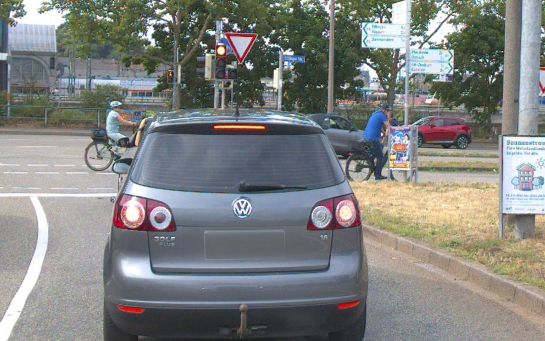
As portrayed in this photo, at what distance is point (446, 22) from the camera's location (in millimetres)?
53375

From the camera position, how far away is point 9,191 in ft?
54.3

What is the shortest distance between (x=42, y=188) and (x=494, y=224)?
9.62 metres

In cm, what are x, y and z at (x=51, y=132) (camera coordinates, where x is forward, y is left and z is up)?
(4068, 1001, 167)

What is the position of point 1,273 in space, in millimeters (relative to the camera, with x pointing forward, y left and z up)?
(8643, 2577, -933)

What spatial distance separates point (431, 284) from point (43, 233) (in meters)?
5.33

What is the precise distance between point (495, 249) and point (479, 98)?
43669mm

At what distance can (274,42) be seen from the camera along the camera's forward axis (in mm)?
48516

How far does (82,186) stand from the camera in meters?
18.2

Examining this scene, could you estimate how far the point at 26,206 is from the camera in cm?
1438

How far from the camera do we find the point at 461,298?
7.60 m

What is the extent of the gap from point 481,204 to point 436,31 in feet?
114

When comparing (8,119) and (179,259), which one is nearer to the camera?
(179,259)

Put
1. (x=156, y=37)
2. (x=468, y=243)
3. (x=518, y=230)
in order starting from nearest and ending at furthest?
(x=468, y=243), (x=518, y=230), (x=156, y=37)

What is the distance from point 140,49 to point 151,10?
215 centimetres

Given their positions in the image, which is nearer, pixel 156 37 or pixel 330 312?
pixel 330 312

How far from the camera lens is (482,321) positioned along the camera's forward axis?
6841mm

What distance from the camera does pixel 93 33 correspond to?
4284 centimetres

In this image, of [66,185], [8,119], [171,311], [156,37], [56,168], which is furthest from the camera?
[156,37]

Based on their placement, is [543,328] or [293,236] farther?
[543,328]

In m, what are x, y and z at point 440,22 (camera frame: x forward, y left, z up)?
(47.61, -9.17, 7.68)

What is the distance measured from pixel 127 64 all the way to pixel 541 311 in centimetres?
4200

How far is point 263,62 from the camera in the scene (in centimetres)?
4704
